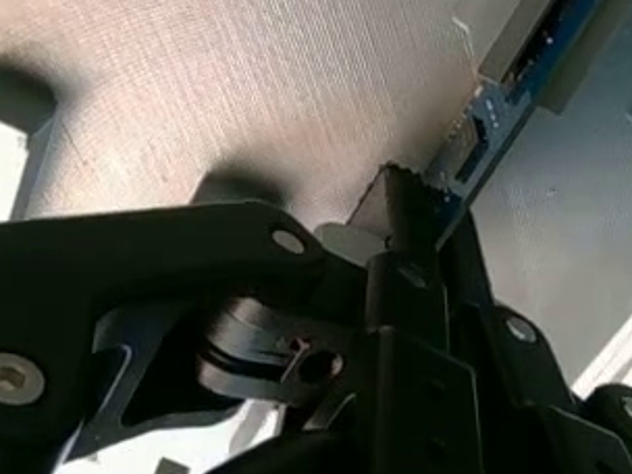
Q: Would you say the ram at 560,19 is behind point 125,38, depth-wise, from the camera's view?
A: No
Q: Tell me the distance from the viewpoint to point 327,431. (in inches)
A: Roughly 3.5 in.
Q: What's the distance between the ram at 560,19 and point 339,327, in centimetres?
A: roughly 5.5 cm
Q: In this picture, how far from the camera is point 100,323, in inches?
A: It's about 3.6 in away.
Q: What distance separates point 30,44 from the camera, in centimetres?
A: About 15.1 cm.
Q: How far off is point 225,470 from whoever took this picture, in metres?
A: 0.081 m, roughly.
